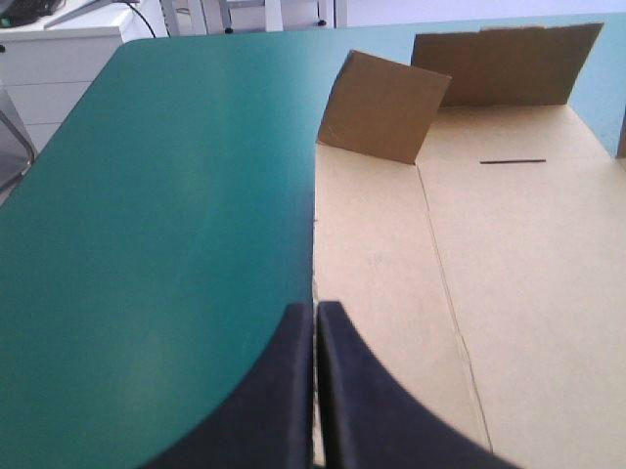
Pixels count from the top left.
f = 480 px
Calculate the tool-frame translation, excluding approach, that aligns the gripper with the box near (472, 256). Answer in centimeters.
12.5 centimeters right, 9.2 centimeters down.

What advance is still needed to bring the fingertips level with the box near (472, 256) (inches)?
About 9.1 inches.

